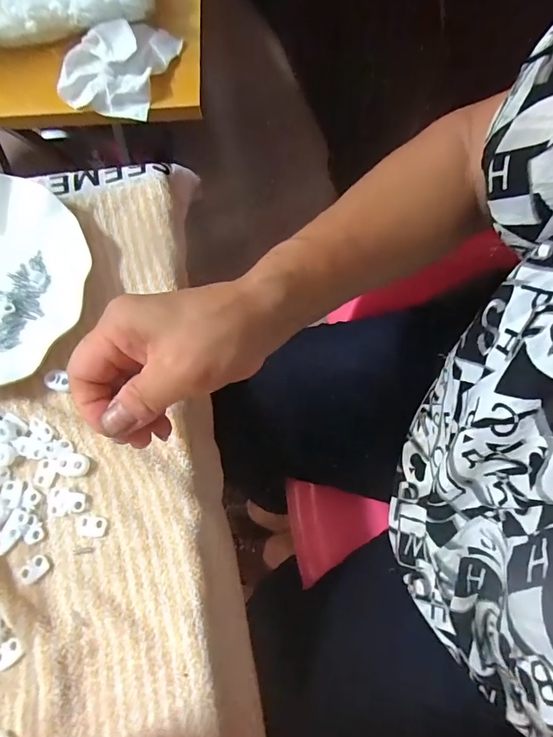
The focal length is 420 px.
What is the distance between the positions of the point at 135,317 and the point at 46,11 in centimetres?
38.7

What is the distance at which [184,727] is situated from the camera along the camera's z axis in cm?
24.0

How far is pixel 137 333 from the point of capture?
8.13 inches

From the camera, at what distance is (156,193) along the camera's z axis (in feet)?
1.188

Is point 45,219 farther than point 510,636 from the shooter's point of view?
Yes

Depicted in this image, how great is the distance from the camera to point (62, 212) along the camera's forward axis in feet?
1.097

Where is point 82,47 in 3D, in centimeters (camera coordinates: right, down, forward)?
(-18.7, -30.9, 40.8)

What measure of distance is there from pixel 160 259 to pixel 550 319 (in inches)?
10.73

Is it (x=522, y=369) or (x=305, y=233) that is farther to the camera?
(x=305, y=233)

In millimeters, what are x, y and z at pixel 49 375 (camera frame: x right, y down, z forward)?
(-165, 5, 304)

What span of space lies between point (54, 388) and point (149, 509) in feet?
0.367

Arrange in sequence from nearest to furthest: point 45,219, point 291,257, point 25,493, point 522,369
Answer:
1. point 522,369
2. point 291,257
3. point 25,493
4. point 45,219

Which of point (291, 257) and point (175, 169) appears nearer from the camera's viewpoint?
point (291, 257)

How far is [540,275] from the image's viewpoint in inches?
7.94

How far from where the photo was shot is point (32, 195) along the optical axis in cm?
33.9

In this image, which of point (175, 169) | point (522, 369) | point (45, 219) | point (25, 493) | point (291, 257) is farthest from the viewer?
point (175, 169)

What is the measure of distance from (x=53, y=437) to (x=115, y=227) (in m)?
0.178

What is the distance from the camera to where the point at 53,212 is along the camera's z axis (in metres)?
0.336

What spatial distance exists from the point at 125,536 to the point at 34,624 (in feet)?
0.228

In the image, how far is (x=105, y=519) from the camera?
277 mm

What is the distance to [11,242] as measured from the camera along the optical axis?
33.9cm

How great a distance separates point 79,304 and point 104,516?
15.2cm

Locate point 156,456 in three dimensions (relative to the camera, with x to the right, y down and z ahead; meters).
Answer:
(-0.082, 0.060, 0.289)
